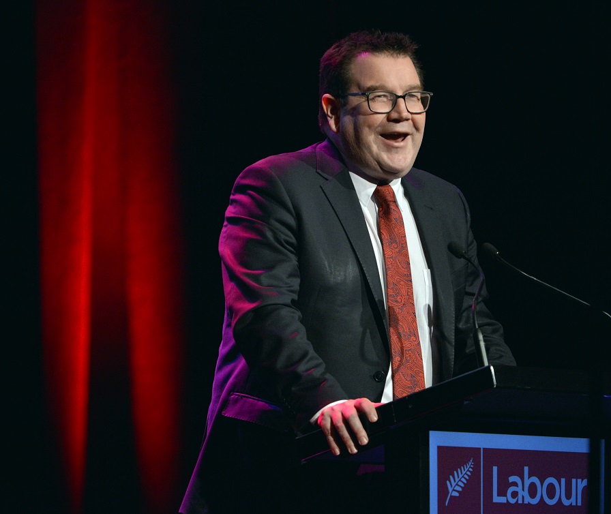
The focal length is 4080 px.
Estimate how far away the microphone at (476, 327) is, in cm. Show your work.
Edge pixels: (456, 243), (487, 365)
Real span across the view ≈ 21.7 cm
Apparent span = √((487 - 456)² + (365 - 243)²) = 126 px
Depth = focal length · real span / apparent span = 4080 · 21.7 / 126 = 702.7 cm
